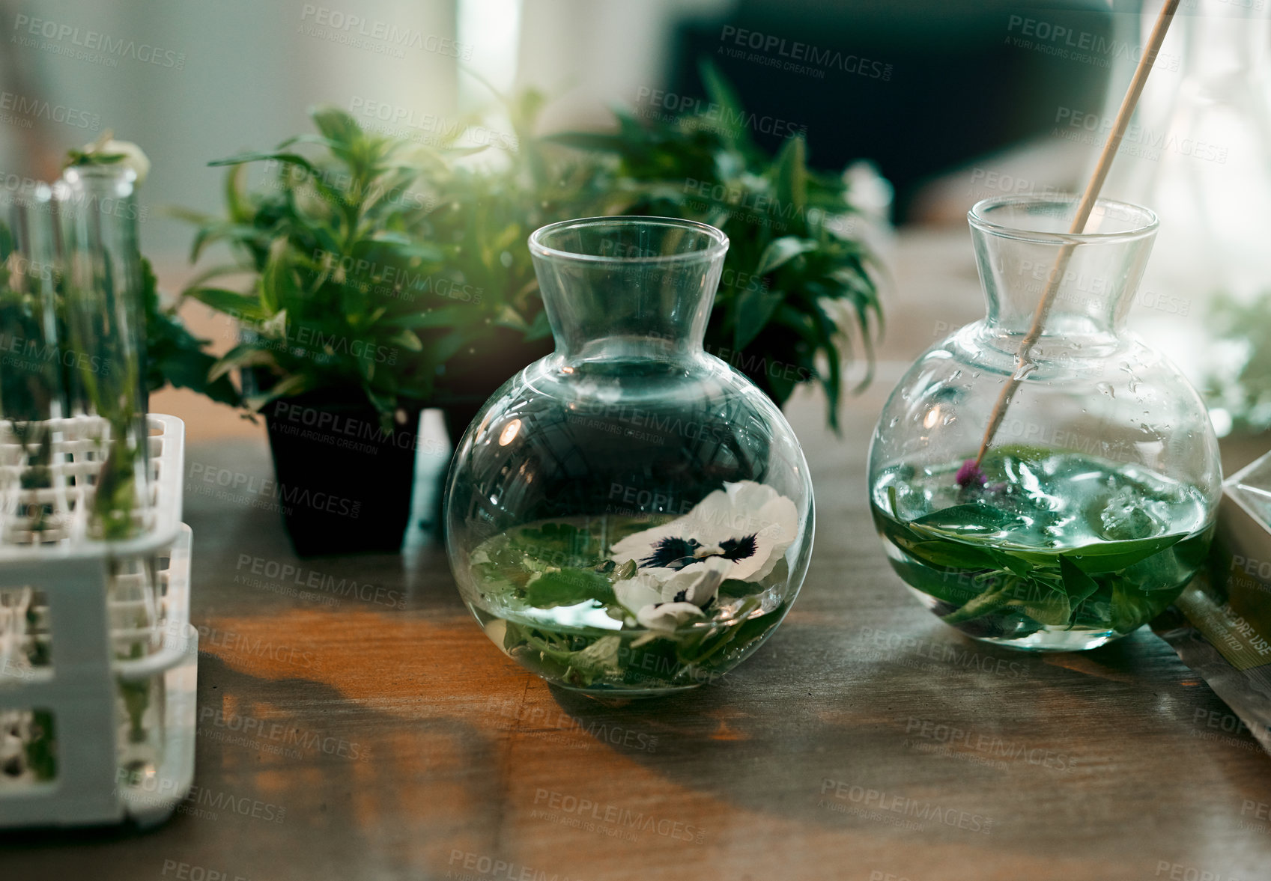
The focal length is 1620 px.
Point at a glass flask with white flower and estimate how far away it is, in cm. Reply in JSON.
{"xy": [628, 476], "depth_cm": 43.1}
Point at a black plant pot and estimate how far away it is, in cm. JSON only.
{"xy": [342, 472], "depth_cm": 53.3}
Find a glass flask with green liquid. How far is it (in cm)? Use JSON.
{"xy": [1052, 448], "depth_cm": 48.1}
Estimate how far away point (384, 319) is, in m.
0.530
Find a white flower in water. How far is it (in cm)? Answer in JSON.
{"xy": [720, 534], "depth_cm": 43.8}
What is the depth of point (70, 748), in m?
0.395
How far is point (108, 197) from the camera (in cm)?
38.6
